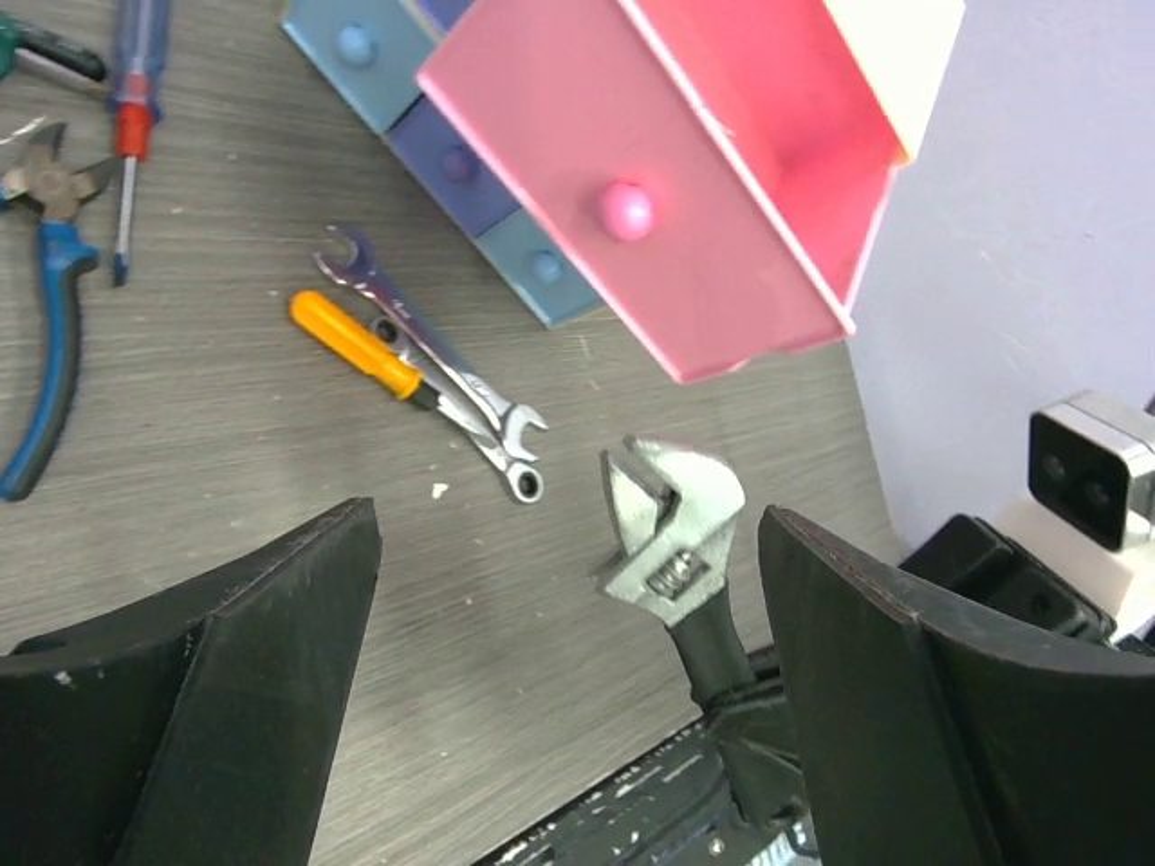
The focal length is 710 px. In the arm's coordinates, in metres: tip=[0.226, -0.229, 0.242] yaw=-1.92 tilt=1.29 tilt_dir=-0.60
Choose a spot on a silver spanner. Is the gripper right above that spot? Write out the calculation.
Silver spanner: at (354, 269)
Going straight down, the gripper lands at: (232, 590)
Error right in the picture ≈ 0.032 m
Error up in the picture ≈ 0.168 m
Picture right, in the arm's axes = (cos(yaw), sin(yaw)) = (cos(-1.92), sin(-1.92)) = (-0.342, -0.940)
Picture up, in the arm's axes = (-sin(yaw), cos(yaw)) = (0.940, -0.342)
Move = error right × picture right + error up × picture up = 0.032 × (-0.342, -0.940) + 0.168 × (0.940, -0.342) = (0.147, -0.088) m
New position = tip + move = (0.226, -0.229) + (0.147, -0.088) = (0.373, -0.317) m
Length of the move = √(0.147² + (-0.088)²) = 0.171 m
Lined up (within 0.02 m)? 0.171 ≥ 0.02, so no
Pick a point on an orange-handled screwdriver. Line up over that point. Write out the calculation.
Orange-handled screwdriver: at (318, 316)
Going straight down, the gripper lands at: (232, 590)
Error right in the picture ≈ 0.015 m
Error up in the picture ≈ 0.132 m
Picture right, in the arm's axes = (cos(yaw), sin(yaw)) = (cos(-1.92), sin(-1.92)) = (-0.342, -0.940)
Picture up, in the arm's axes = (-sin(yaw), cos(yaw)) = (0.940, -0.342)
Move = error right × picture right + error up × picture up = 0.015 × (-0.342, -0.940) + 0.132 × (0.940, -0.342) = (0.119, -0.059) m
New position = tip + move = (0.226, -0.229) + (0.119, -0.059) = (0.345, -0.288) m
Length of the move = √(0.119² + (-0.059)²) = 0.133 m
Lined up to begin with (within 0.02 m)? 0.133 ≥ 0.02, so no
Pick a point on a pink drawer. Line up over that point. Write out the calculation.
Pink drawer: at (623, 73)
Going straight down, the gripper lands at: (232, 590)
Error right in the picture ≈ 0.017 m
Error up in the picture ≈ 0.129 m
Picture right, in the arm's axes = (cos(yaw), sin(yaw)) = (cos(-1.92), sin(-1.92)) = (-0.342, -0.940)
Picture up, in the arm's axes = (-sin(yaw), cos(yaw)) = (0.940, -0.342)
Move = error right × picture right + error up × picture up = 0.017 × (-0.342, -0.940) + 0.129 × (0.940, -0.342) = (0.115, -0.060) m
New position = tip + move = (0.226, -0.229) + (0.115, -0.060) = (0.341, -0.289) m
Length of the move = √(0.115² + (-0.060)²) = 0.130 m
Lined up to begin with (within 0.02 m)? 0.130 ≥ 0.02, so no
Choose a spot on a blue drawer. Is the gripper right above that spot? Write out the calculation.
Blue drawer: at (423, 139)
Going straight down, the gripper lands at: (232, 590)
Error right in the picture ≈ 0.053 m
Error up in the picture ≈ 0.250 m
Picture right, in the arm's axes = (cos(yaw), sin(yaw)) = (cos(-1.92), sin(-1.92)) = (-0.342, -0.940)
Picture up, in the arm's axes = (-sin(yaw), cos(yaw)) = (0.940, -0.342)
Move = error right × picture right + error up × picture up = 0.053 × (-0.342, -0.940) + 0.250 × (0.940, -0.342) = (0.217, -0.135) m
New position = tip + move = (0.226, -0.229) + (0.217, -0.135) = (0.443, -0.364) m
Length of the move = √(0.217² + (-0.135)²) = 0.256 m
Lined up (within 0.02 m)? 0.256 ≥ 0.02, so no
